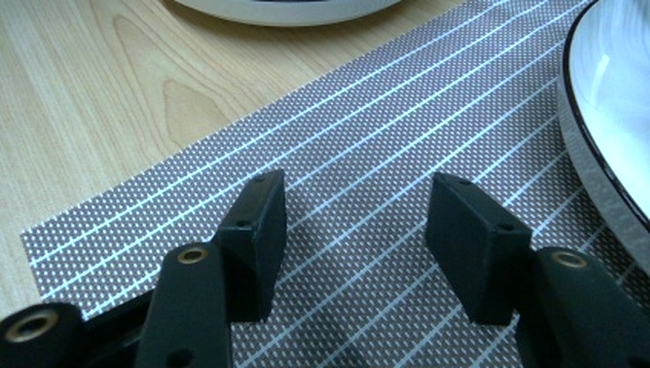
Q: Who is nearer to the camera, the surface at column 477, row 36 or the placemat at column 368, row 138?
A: The placemat at column 368, row 138
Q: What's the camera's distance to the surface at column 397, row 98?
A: 0.141 m
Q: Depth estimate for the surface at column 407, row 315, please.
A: 0.097 m
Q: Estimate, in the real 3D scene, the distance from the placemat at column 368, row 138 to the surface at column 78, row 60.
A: 0.137 m
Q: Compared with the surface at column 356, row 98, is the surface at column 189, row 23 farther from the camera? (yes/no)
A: Yes
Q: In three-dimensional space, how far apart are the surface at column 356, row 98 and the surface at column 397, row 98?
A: 0.018 m
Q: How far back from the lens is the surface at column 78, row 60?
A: 0.152 m
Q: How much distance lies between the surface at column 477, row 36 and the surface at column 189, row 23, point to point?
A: 0.144 m
